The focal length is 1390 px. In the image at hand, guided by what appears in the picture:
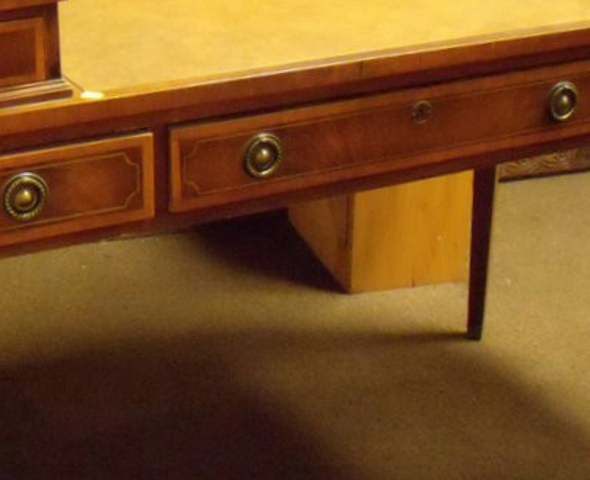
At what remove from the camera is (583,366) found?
2.66 meters

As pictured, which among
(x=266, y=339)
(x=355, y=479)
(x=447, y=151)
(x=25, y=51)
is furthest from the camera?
(x=266, y=339)

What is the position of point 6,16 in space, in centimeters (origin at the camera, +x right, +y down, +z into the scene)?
(-31, -24, 149)

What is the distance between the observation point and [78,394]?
2564mm

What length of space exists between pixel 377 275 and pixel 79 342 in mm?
644

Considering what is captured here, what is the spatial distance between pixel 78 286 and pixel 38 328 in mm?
208

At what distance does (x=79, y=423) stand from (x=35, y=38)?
1.11 metres

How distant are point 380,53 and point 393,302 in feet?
4.18

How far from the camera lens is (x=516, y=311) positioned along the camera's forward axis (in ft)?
9.43

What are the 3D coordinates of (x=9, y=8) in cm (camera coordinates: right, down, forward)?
(-30, -25, 148)

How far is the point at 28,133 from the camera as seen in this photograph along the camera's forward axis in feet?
5.01

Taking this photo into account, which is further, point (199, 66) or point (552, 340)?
point (552, 340)

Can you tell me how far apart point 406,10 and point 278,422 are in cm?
89

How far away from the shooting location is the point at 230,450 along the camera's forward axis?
2.39 meters

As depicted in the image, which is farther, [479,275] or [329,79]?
[479,275]

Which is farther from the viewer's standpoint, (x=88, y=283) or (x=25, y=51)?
(x=88, y=283)

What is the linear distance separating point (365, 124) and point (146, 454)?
35.1 inches

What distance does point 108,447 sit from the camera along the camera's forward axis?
2.40 meters

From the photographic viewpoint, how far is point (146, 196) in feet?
5.33

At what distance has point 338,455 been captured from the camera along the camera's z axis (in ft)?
7.80

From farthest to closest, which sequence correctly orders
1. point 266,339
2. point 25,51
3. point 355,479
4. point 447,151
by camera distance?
point 266,339 → point 355,479 → point 447,151 → point 25,51

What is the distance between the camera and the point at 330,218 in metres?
2.98

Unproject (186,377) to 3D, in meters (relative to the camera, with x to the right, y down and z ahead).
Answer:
(-0.20, 0.26, 2.62)
